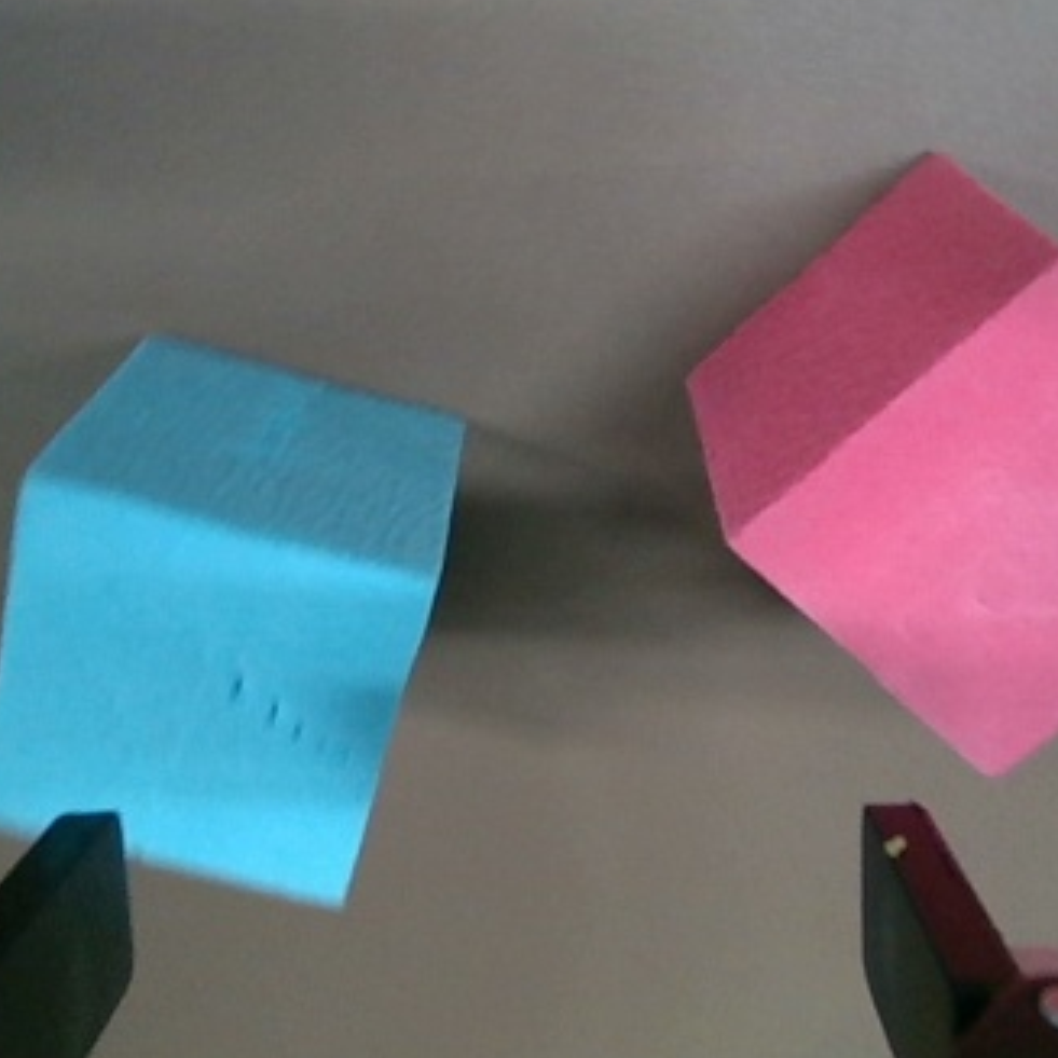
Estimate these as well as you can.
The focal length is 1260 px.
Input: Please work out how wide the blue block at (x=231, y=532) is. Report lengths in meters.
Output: 0.057 meters
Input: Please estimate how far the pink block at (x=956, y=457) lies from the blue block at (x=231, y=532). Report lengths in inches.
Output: 3.9 inches
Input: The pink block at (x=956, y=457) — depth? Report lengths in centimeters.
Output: 16.6 centimeters
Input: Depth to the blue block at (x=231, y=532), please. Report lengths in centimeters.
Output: 17.5 centimeters
